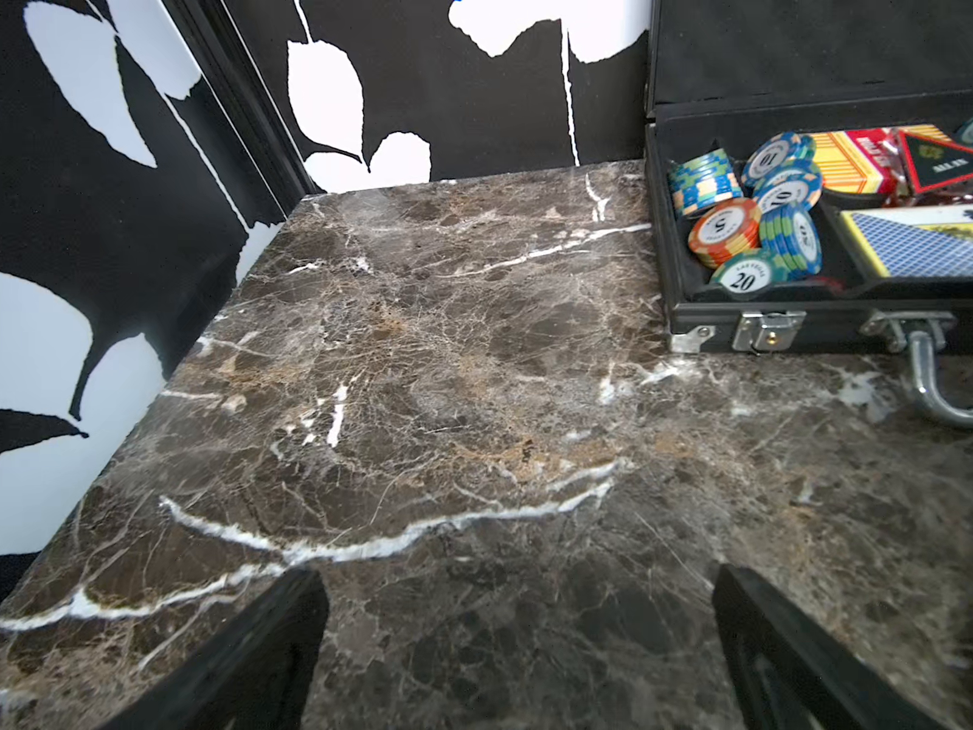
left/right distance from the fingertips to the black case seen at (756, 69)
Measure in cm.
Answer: Estimate: 17.9 cm right.
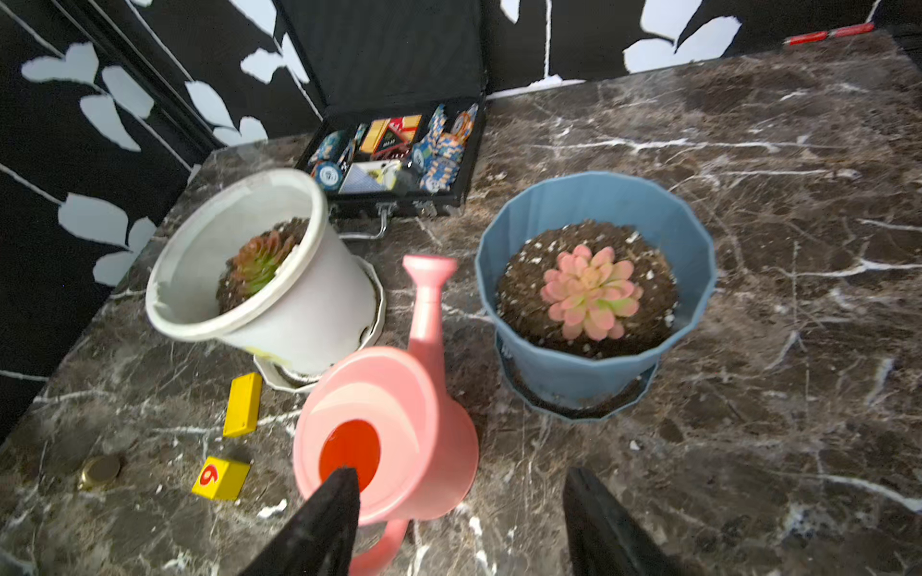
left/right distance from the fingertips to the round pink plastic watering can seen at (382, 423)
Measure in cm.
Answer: Estimate: 4.5 cm left.
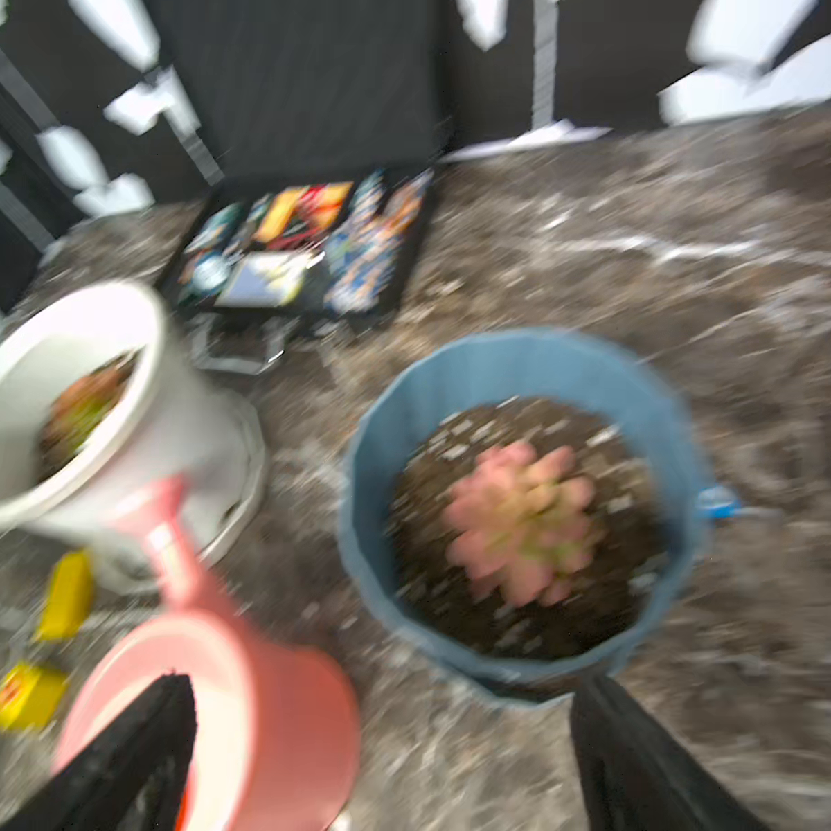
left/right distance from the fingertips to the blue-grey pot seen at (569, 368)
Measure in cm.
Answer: Estimate: 8.8 cm right.
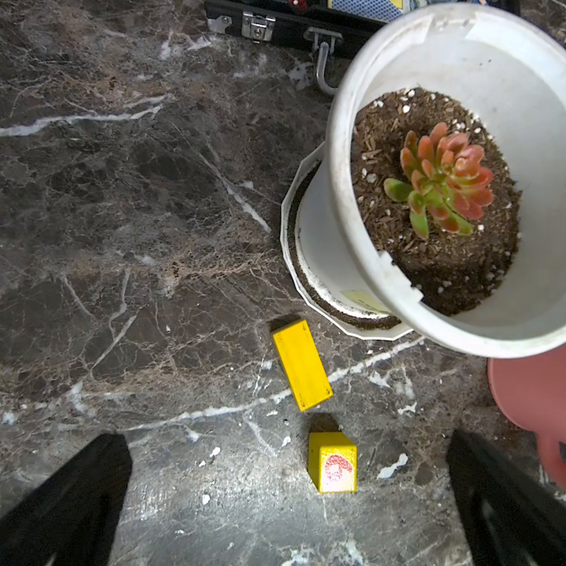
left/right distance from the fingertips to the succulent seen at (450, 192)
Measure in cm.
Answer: Estimate: 9.2 cm right.
